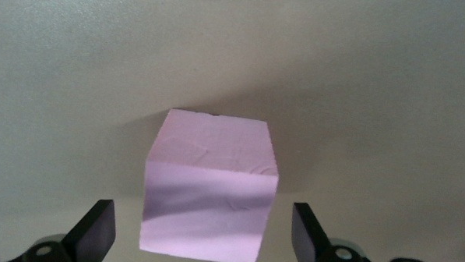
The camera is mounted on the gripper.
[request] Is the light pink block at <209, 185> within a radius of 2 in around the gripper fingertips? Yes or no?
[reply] yes
